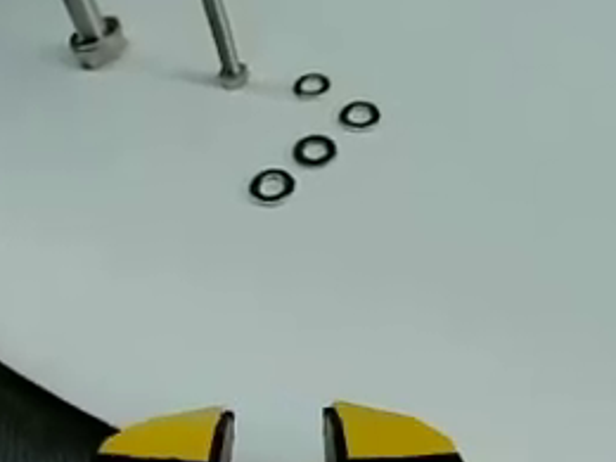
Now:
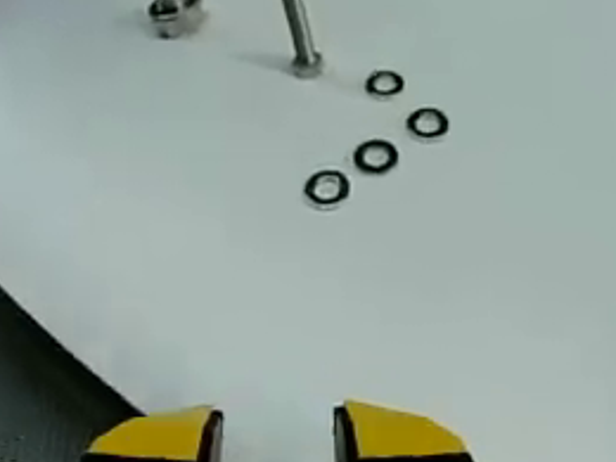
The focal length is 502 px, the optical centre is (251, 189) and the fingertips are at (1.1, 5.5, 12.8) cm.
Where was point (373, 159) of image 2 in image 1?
[312, 153]
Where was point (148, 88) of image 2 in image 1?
[74, 115]
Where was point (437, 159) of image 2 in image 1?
[375, 149]
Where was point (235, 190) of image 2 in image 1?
[178, 201]
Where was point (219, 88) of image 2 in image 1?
[147, 108]
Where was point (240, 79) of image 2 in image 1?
[168, 96]
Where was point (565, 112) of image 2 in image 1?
[487, 93]
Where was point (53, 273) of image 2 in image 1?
out of view
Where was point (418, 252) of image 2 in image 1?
[370, 235]
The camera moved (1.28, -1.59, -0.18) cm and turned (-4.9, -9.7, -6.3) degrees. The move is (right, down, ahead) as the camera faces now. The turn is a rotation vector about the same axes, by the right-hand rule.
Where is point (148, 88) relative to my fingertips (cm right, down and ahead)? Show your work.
Same point in image 1: (74, 115)
Lens distortion: too large to triangulate
Depth by eye ≈ 28.9 cm
Right of the camera ≈ -6.1 cm
Down from the camera ≈ -6.0 cm
From the fingertips = (right, down, depth) − fingertips = (-6.1, -6.0, 28.9) − (1.1, 5.5, 12.8) = (-7.2, -11.5, 16.1) cm
Is that point where the fingertips would close? no
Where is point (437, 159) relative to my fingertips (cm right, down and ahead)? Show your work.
Same point in image 1: (375, 149)
Lens distortion: too large to triangulate
Depth by eye ≈ 20.7 cm
Right of the camera ≈ 8.0 cm
Down from the camera ≈ -1.3 cm
From the fingertips = (right, down, depth) − fingertips = (8.0, -1.3, 20.7) − (1.1, 5.5, 12.8) = (6.9, -6.8, 7.9) cm
Is that point where the fingertips would close? no
